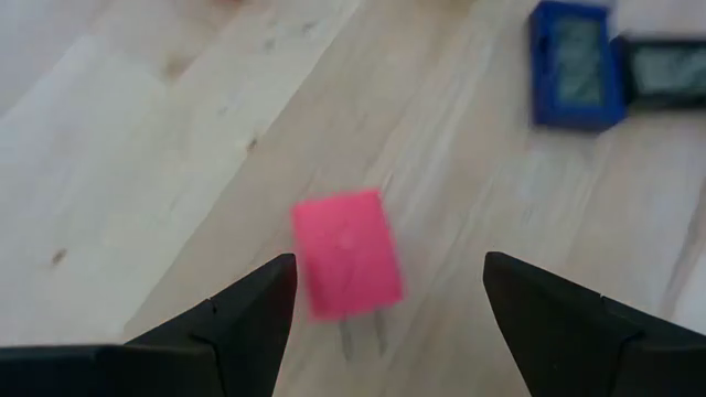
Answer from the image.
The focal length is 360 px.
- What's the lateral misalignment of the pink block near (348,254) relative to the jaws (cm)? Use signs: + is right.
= -1.3
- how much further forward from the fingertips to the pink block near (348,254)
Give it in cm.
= 0.6
